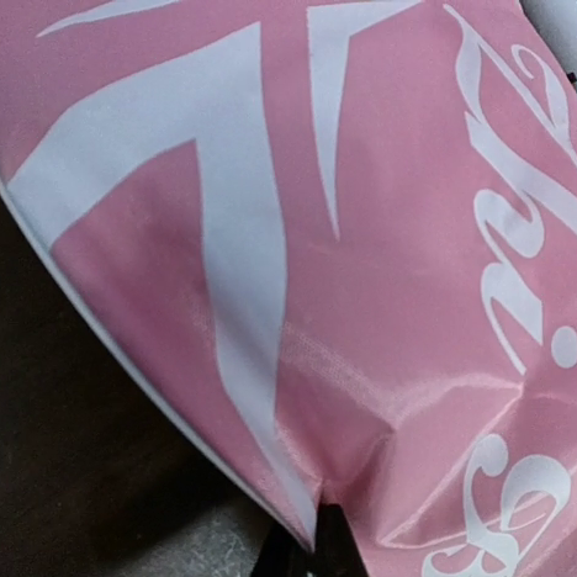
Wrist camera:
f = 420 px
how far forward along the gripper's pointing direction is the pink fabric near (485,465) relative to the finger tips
2.7 centimeters
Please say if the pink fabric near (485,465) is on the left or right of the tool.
right
